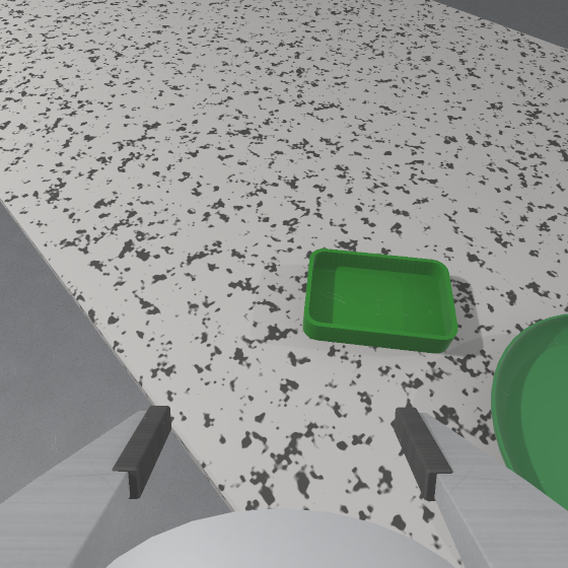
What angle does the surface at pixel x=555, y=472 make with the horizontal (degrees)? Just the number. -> 0
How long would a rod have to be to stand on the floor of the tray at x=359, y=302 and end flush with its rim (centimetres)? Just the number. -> 1.5
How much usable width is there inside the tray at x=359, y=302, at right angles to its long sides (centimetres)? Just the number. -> 6.6
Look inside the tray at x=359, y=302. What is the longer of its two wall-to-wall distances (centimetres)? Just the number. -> 9.8
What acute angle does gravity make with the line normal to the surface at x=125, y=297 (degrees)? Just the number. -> 0
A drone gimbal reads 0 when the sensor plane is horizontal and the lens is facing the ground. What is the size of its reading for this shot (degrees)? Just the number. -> 38
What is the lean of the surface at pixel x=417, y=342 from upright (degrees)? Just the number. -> 1
